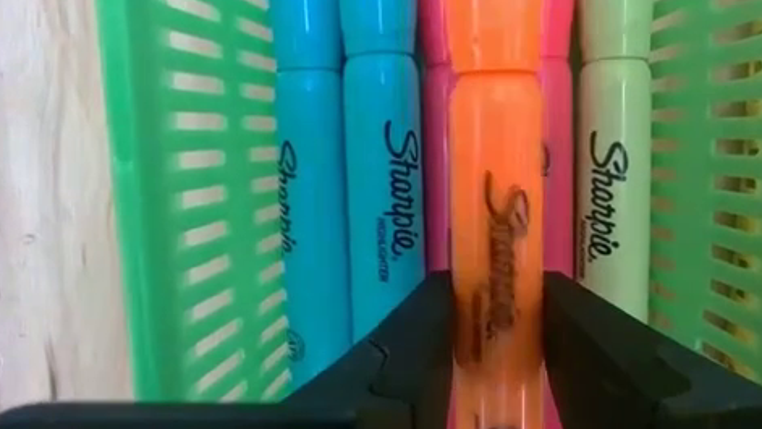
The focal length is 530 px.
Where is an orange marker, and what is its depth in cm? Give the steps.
Position in the image: (495, 99)
Endpoints: (450, 195), (542, 195)
Size in the image = 542 - 450 = 92 px
Real size ≈ 1.5 cm
Distance from the camera = focal length · real size / size in the image = 530 · 1.5 / 92 = 8.6 cm
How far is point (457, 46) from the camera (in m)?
0.085
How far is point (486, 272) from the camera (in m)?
0.088
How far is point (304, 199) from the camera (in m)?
0.120
